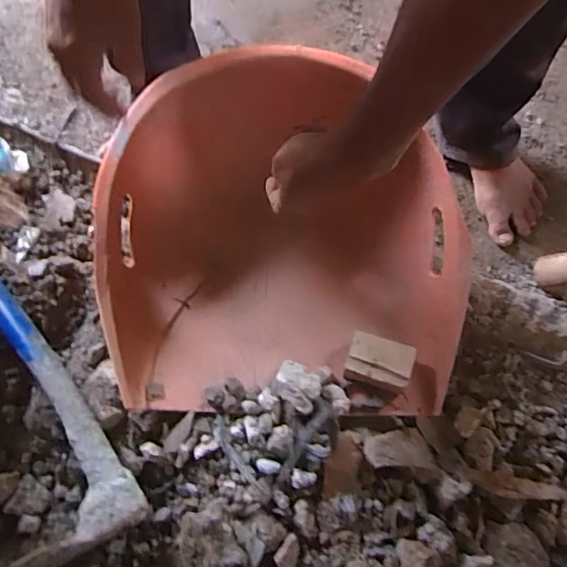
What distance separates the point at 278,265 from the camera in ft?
2.25

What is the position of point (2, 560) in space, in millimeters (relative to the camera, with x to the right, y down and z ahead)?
(-327, 324, 588)

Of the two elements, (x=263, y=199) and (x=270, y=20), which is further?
(x=270, y=20)

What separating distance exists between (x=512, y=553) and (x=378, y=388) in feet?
0.79

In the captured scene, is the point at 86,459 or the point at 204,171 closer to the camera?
the point at 86,459

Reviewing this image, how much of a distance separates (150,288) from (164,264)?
0.127 ft

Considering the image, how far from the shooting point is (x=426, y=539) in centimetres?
54.5

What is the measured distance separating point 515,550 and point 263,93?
0.67 m

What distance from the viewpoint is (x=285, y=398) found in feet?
1.88

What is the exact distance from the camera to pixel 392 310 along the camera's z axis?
63.5 centimetres

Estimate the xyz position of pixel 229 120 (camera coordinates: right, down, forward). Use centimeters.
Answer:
(-7.6, -22.8, 70.5)

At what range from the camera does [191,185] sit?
679 mm

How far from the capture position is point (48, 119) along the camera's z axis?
0.77 metres

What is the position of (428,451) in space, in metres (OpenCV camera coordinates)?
(0.173, 0.200, 0.599)

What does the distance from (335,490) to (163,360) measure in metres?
0.24

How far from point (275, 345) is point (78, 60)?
369 mm

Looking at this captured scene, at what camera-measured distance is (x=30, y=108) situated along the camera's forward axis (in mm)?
780

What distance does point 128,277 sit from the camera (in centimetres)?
59.4

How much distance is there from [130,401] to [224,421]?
4.11 inches

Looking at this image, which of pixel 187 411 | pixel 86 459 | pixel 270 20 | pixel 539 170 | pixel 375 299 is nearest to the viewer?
pixel 86 459

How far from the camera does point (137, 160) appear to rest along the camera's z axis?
629 millimetres

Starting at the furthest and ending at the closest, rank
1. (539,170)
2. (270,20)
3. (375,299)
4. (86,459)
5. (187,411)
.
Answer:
1. (270,20)
2. (539,170)
3. (375,299)
4. (187,411)
5. (86,459)

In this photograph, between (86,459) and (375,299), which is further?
(375,299)
